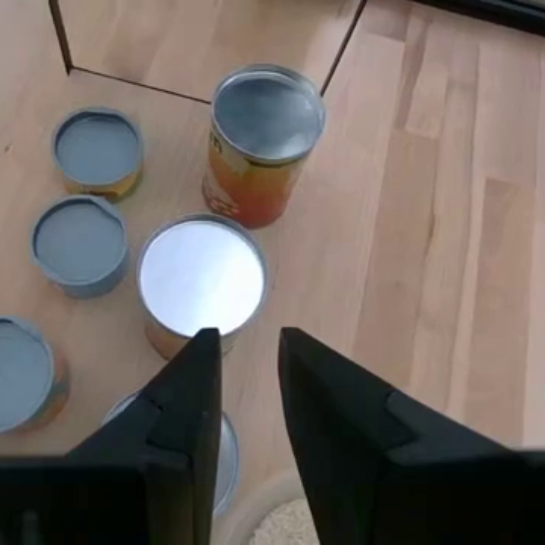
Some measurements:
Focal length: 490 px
Is the shiny lid at pixel column 267, row 103's width under 20 cm?
A: Yes B: No

A

If I'm looking through this camera, how far away is the shiny lid at pixel column 267, row 103?
A: 29.0 cm B: 20.0 cm

A

